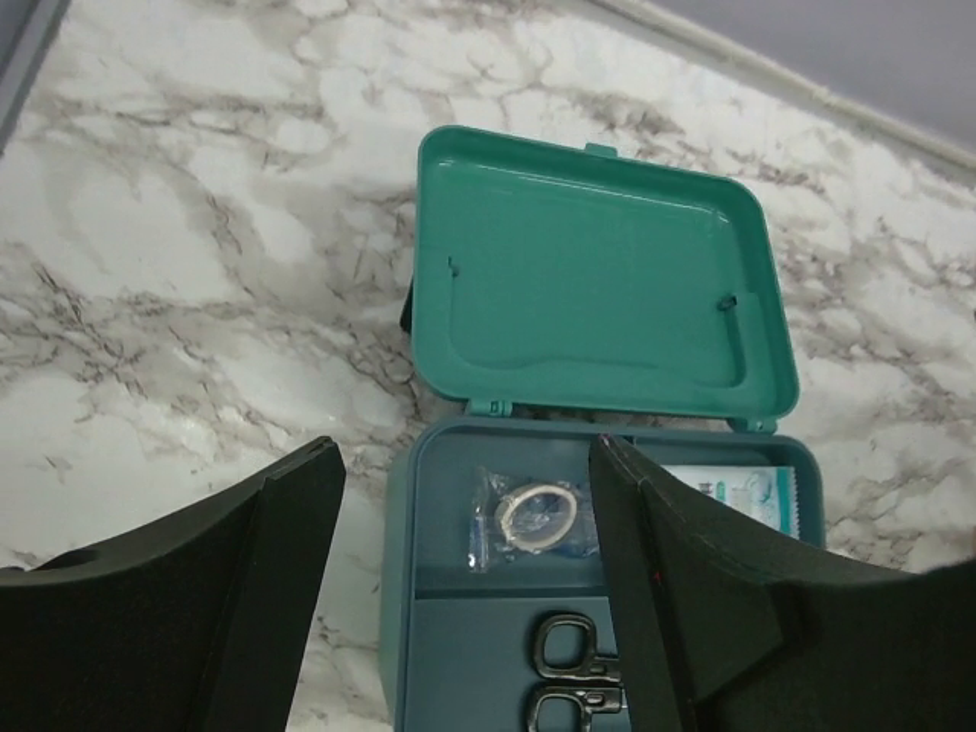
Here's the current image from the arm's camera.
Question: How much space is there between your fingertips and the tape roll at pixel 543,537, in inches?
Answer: Around 5.6 in to the tape roll at pixel 543,537.

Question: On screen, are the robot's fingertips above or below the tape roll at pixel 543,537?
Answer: In the image, the robot's fingertips are above the tape roll at pixel 543,537.

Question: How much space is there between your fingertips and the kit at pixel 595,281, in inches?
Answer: Around 8.8 in to the kit at pixel 595,281.

